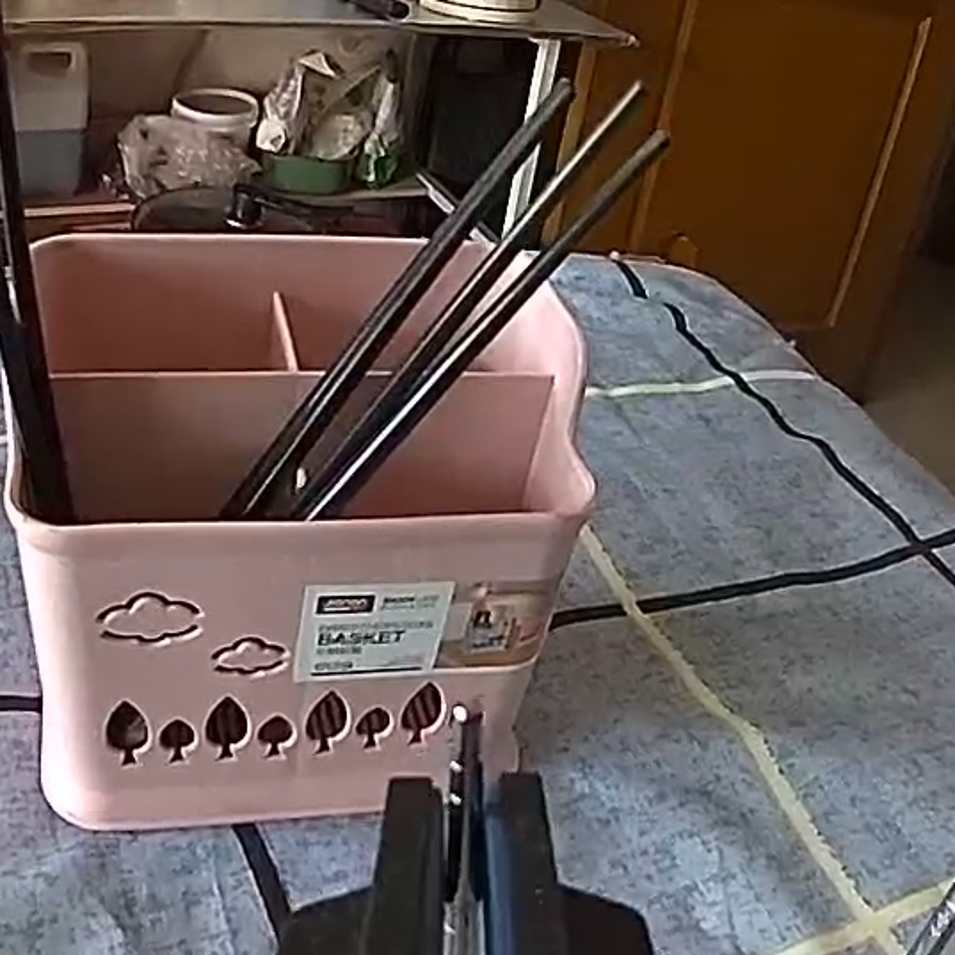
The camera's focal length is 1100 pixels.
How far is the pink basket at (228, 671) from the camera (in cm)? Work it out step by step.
Physical size ≈ 13.6 cm
Edges: (15, 531), (578, 531)
Size in pixels = 578 - 15 = 563 px
Depth = focal length × physical size / size in pixels = 1100 × 13.6 / 563 = 26.6 cm
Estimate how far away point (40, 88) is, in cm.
130.7
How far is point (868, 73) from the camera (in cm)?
159.3
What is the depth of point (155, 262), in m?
0.294
